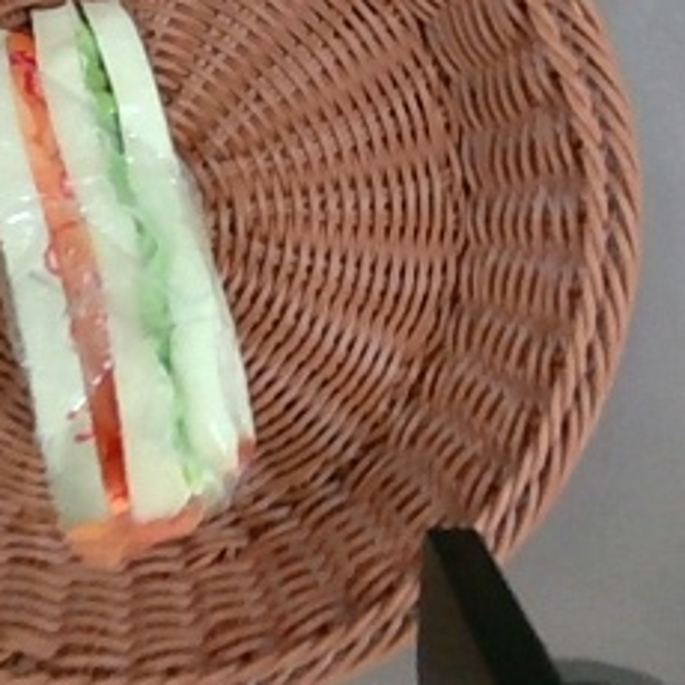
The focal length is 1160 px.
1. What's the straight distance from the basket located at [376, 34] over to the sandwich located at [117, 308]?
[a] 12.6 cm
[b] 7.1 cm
[a]
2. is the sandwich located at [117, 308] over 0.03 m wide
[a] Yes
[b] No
[a]
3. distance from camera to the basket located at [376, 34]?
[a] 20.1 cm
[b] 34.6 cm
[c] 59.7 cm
[b]
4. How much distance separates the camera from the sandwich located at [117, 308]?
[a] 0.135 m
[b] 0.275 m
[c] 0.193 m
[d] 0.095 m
[b]
